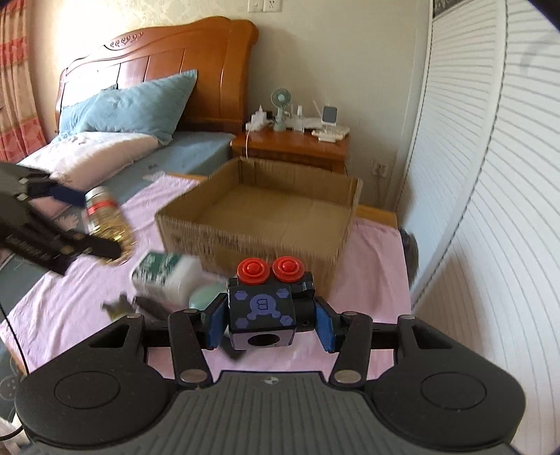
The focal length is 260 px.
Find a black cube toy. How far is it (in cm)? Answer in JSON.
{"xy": [271, 307], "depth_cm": 12.3}
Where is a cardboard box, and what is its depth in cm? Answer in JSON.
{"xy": [263, 209], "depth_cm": 46.2}
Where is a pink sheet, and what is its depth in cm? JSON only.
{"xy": [59, 313], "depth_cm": 27.4}
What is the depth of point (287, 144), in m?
0.980
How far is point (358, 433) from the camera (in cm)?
3.8
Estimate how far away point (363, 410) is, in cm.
4.4
